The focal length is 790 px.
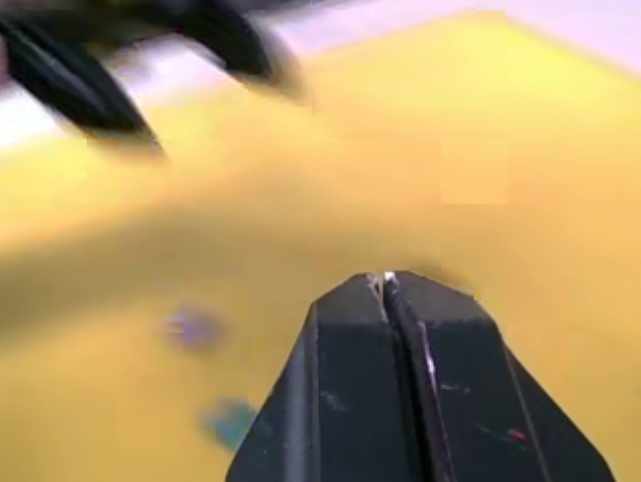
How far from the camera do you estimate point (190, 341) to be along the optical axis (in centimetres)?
34.7

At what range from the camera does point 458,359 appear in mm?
73

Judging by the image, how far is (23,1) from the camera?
311 mm

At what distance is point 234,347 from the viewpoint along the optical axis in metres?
0.340

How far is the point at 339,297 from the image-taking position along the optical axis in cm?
8.5

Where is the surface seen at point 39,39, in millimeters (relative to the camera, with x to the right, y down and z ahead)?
(-110, -79, 304)

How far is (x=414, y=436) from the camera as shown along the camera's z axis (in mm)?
68

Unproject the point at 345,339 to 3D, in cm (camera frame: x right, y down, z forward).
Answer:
(0.2, 0.9, 7.4)

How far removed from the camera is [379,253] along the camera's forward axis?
385 mm

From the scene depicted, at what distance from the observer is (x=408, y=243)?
38.9cm

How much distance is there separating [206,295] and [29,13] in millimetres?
146

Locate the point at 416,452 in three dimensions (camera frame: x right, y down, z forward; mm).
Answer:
(8, 18, 66)

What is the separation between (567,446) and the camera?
0.066 metres
